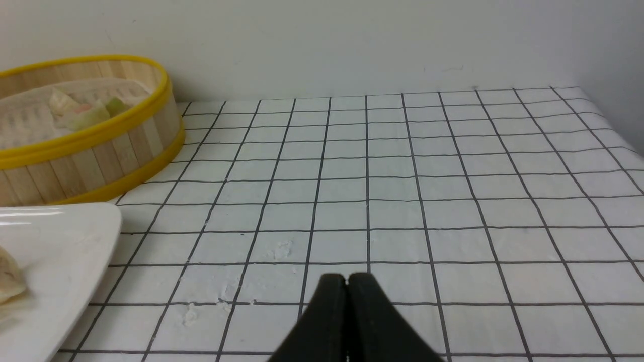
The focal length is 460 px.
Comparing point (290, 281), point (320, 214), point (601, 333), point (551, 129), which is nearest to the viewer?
point (601, 333)

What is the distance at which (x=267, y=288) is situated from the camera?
1.083 feet

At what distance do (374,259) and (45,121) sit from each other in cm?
42.8

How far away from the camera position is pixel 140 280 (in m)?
0.346

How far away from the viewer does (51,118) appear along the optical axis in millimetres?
534

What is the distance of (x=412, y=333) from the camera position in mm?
85

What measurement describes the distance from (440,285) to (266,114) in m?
0.341

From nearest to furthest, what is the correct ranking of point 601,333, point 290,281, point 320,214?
point 601,333 < point 290,281 < point 320,214

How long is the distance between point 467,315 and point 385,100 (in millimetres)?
348

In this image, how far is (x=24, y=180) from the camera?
398mm

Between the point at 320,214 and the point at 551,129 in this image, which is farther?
the point at 551,129

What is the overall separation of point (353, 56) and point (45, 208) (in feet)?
1.227

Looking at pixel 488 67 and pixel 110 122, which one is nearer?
pixel 110 122

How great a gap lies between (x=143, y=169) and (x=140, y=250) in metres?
0.114

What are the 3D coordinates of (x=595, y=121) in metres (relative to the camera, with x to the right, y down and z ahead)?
(0.289, -0.074, 0.502)

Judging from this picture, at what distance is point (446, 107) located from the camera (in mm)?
555

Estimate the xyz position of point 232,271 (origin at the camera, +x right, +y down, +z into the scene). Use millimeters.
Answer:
(-75, 63, 348)

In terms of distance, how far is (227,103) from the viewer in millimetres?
611

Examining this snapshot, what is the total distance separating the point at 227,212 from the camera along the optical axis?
1.342 feet

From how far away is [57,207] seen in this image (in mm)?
397

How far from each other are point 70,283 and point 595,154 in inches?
18.74

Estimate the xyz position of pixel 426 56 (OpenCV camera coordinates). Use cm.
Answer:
(11.7, -16.5, 56.7)

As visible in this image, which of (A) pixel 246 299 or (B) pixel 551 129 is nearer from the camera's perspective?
(A) pixel 246 299
